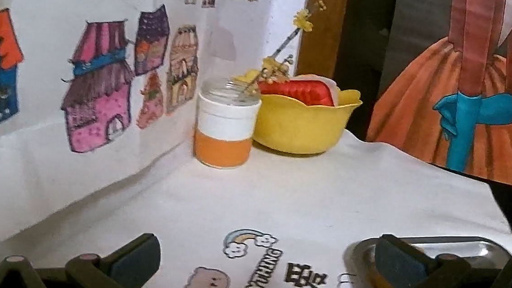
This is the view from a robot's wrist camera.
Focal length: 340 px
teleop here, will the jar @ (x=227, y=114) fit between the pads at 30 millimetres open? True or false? false
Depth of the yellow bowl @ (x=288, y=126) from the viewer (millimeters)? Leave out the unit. 486
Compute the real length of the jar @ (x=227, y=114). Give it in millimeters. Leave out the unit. 114
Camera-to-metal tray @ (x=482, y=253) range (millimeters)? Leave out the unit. 326
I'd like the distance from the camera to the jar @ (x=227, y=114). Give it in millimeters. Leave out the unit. 420
